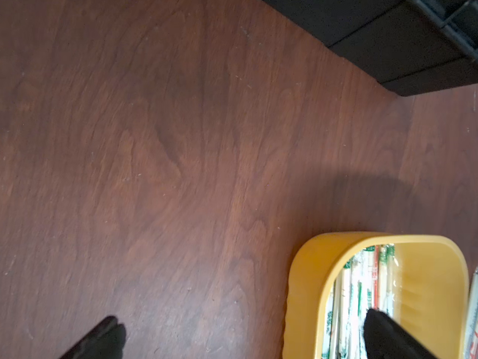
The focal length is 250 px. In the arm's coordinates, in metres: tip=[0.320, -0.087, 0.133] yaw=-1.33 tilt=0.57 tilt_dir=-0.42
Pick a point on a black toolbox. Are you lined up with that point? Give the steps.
Black toolbox: pixel (450, 14)
Where the gripper would land: (194, 236)
Offset right in the image ≈ 0.130 m
Offset up in the image ≈ 0.134 m
Image right, in the arm's axes = (cos(yaw), sin(yaw)) = (cos(-1.33), sin(-1.33)) = (0.238, -0.971)
Image up, in the arm's axes = (-sin(yaw), cos(yaw)) = (0.971, 0.238)
Move = offset right · image right + offset up · image up = 0.130 · (0.238, -0.971) + 0.134 · (0.971, 0.238) = (0.161, -0.094) m
Goal = tip + move = (0.320, -0.087) + (0.161, -0.094) = (0.481, -0.181) m
Length of the move = √(0.161² + (-0.094)²) = 0.186 m
Lined up (within 0.02 m)? 0.186 ≥ 0.02, so no
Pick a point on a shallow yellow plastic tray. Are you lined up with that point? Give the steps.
Shallow yellow plastic tray: pixel (435, 278)
Where the gripper would land: (194, 236)
Offset right in the image ≈ 0.226 m
Offset up in the image ≈ -0.050 m
Image right, in the arm's axes = (cos(yaw), sin(yaw)) = (cos(-1.33), sin(-1.33)) = (0.238, -0.971)
Image up, in the arm's axes = (-sin(yaw), cos(yaw)) = (0.971, 0.238)
Move = offset right · image right + offset up · image up = 0.226 · (0.238, -0.971) + (-0.050) · (0.971, 0.238) = (0.005, -0.231) m
Goal = tip + move = (0.320, -0.087) + (0.005, -0.231) = (0.325, -0.318) m
Length of the move = √(0.005² + (-0.231)²) = 0.231 m
Lined up (within 0.02 m)? 0.231 ≥ 0.02, so no
